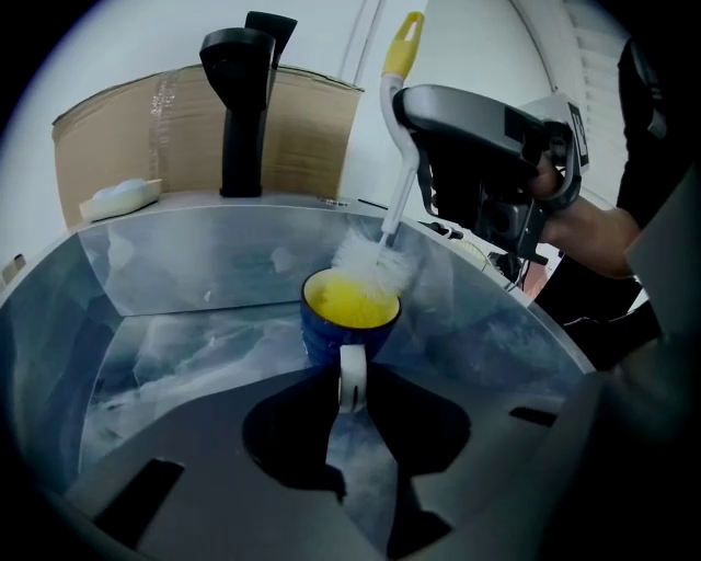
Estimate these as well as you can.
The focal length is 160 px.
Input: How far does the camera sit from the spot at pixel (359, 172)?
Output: approx. 48.3 centimeters
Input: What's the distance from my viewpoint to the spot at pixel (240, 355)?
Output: approx. 14.7 centimeters
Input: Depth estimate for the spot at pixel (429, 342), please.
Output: approx. 19.4 centimeters
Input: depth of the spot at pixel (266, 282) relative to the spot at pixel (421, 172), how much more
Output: approx. 6.6 centimeters
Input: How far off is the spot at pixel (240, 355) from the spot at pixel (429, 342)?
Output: approx. 22.1 centimeters
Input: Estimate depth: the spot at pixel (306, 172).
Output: approx. 24.2 centimeters
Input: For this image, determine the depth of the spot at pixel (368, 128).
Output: approx. 39.9 centimeters
